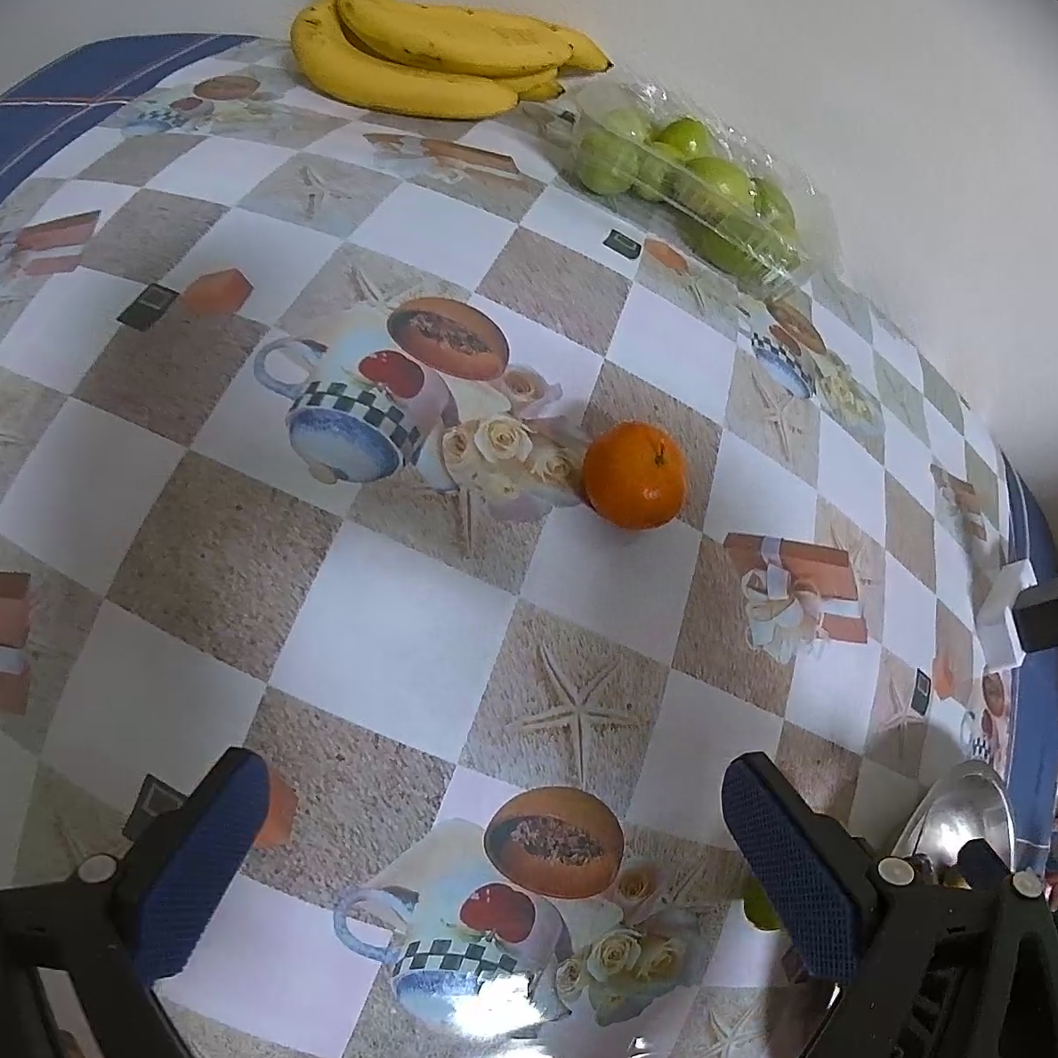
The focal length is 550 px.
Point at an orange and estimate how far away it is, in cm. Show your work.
Pixel: (632, 470)
Endpoints: (634, 422), (634, 529)
Span in the image = 529 - 422 = 107 px
Physical span ≈ 3.9 cm
Depth = focal length × physical span / span in the image = 550 × 3.9 / 107 = 20.0 cm
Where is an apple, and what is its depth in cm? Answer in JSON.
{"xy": [661, 160], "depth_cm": 23.2}
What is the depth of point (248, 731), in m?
0.158
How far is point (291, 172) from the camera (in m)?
0.213
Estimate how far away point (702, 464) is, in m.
0.232
